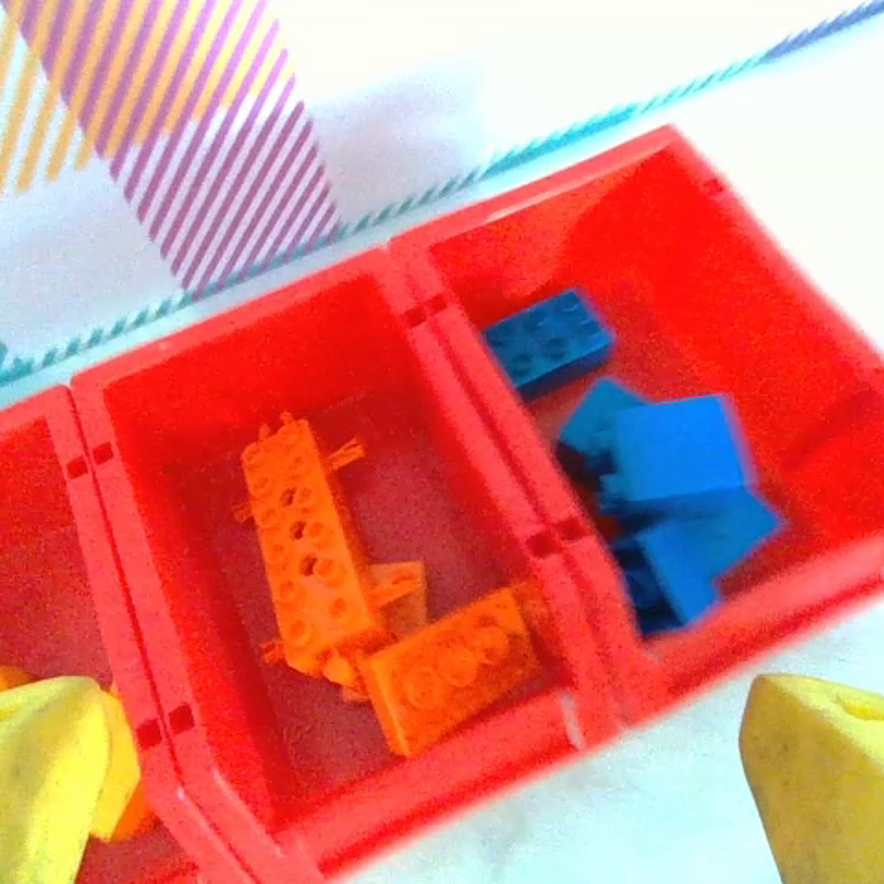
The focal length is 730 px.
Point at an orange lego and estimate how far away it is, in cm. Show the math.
Location: (450, 671)
Edges: (429, 624), (476, 711)
Size in the image = √((476 - 429)² + (711 - 624)²) = 99 px
Real size ≈ 3.2 cm
Distance from the camera = focal length × real size / size in the image = 730 × 3.2 / 99 = 23.6 cm
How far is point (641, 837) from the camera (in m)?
0.245
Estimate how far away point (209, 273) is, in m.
0.366
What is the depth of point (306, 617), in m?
0.240
